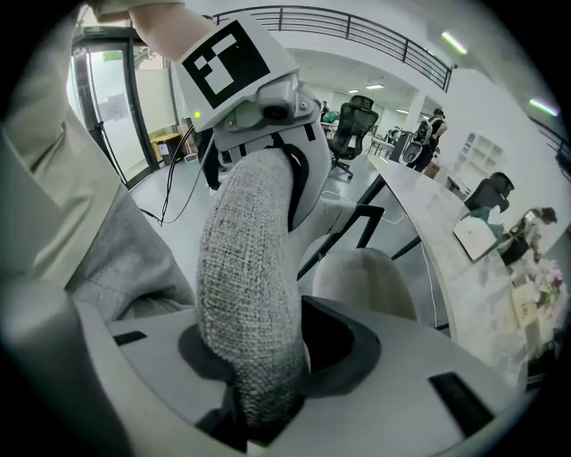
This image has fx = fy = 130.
**Question:** From where this photo was taken, how far away is the surface at (342, 196)? Use meters. Return JSON.
**Answer:** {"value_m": 1.57}

**Question:** If I'm looking through this camera, how far away is the surface at (334, 195)? Use meters. Return JSON.
**Answer:** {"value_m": 1.56}

**Question:** How far is the surface at (206, 187) from where the picture was taken? Use meters. Return JSON.
**Answer:** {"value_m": 1.51}

**Question:** how far is it the surface at (339, 137) to the surface at (334, 195)
Use meters. Return JSON.
**Answer:** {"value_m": 0.82}

**Question:** How long would a straight line from the surface at (342, 196) to the surface at (364, 220) be? Use meters. Return JSON.
**Answer:** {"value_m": 0.42}

**Question:** The surface at (339, 137) is how far from the camera? Use meters. Return JSON.
**Answer:** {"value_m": 1.49}

